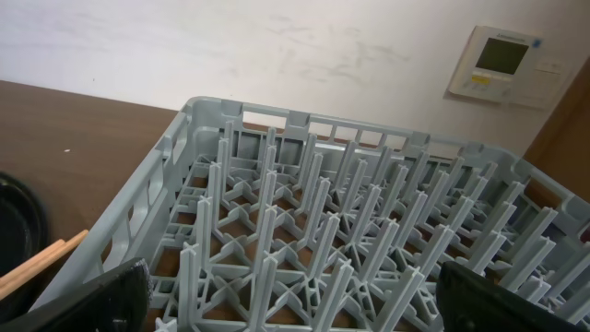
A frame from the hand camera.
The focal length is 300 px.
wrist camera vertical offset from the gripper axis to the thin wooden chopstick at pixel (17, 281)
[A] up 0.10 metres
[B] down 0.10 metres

[B]

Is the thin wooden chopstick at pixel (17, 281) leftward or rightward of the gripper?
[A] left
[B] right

[A]

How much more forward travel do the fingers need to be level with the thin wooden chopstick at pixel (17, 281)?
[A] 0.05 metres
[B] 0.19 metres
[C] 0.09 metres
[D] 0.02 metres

[C]

